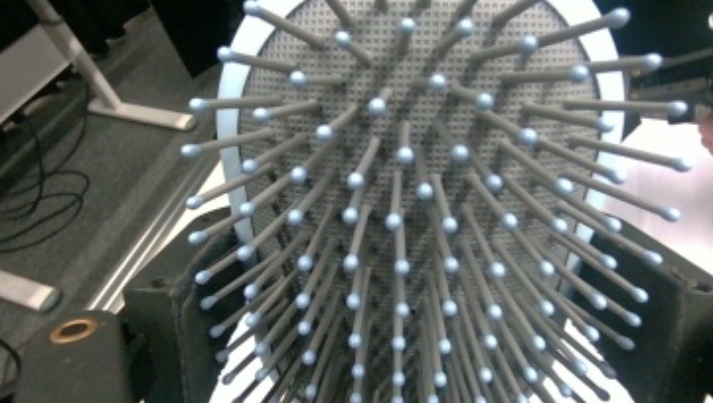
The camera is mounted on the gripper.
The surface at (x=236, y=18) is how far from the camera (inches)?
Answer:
59.4 inches
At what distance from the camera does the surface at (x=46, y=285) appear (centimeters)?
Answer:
128.0 centimeters
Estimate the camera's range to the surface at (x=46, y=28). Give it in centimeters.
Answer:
143.6 centimeters
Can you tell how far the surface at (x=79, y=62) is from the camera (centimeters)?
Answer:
152.9 centimeters
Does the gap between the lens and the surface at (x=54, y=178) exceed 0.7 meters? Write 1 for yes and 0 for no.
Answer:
1
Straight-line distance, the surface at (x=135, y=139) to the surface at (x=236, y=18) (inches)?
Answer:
23.4 inches
